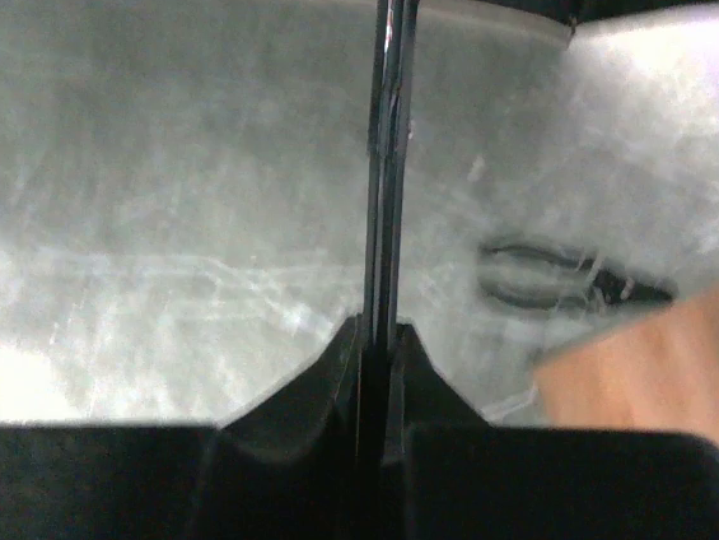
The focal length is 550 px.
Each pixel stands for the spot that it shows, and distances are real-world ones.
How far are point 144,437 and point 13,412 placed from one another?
1.207ft

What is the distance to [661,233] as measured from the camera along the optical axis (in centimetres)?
45.4

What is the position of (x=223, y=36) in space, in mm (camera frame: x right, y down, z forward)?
(-100, -172, 411)

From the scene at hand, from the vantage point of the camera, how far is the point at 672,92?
1.593 ft

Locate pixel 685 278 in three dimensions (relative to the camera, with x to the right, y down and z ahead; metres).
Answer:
(0.277, 0.007, 0.449)

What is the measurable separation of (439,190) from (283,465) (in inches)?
15.42

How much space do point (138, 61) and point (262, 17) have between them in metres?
0.097

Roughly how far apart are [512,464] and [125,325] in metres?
0.366

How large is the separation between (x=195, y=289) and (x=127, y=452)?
1.155 feet

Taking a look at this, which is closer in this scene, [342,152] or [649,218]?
[342,152]

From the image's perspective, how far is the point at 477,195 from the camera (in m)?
0.427

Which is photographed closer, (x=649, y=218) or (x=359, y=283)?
(x=359, y=283)

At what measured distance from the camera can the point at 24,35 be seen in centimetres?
38.4

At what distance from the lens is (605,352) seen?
411mm

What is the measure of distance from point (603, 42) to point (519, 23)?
0.275ft

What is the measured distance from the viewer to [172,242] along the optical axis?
1.236 feet

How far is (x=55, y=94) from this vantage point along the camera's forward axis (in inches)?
14.98

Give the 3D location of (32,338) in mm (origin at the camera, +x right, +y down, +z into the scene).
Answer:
(-198, 41, 350)

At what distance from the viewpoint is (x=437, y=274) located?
40.8 cm

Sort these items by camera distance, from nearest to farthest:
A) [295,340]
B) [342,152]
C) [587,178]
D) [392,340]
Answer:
[392,340] → [295,340] → [342,152] → [587,178]

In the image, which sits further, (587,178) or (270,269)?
(587,178)

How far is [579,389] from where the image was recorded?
0.401 metres

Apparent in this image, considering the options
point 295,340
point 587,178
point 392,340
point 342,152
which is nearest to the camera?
point 392,340
